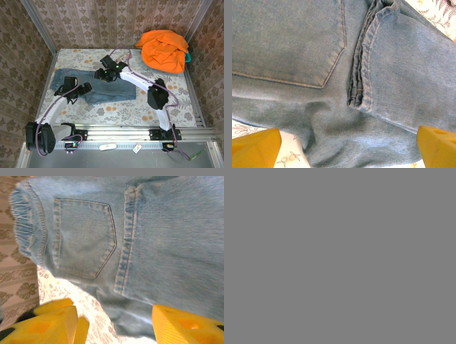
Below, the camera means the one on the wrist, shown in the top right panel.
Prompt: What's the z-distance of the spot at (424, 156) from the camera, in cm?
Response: Its depth is about 8.6 centimetres.

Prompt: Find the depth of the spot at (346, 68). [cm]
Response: 17.1 centimetres or so.

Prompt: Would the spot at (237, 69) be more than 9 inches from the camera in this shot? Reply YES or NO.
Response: NO.

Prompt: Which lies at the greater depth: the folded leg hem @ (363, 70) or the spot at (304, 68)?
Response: That's the folded leg hem @ (363, 70).

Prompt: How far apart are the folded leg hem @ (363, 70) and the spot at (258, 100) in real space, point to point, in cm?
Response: roughly 11.8 centimetres

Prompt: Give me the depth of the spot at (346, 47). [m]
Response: Its depth is about 0.177 metres.

